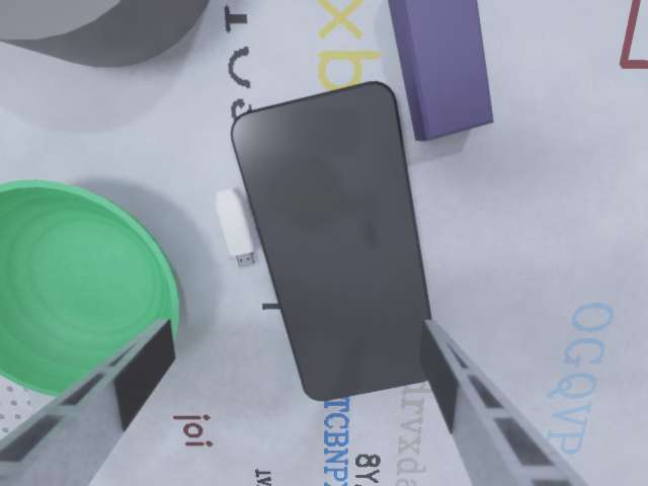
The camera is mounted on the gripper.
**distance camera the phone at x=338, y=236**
Around 6.8in

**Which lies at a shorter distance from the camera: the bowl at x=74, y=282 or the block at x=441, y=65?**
The block

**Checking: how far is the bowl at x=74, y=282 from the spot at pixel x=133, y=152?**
Around 2.9in

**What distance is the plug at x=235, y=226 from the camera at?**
Around 6.8in

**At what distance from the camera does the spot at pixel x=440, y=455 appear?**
Around 8.7in

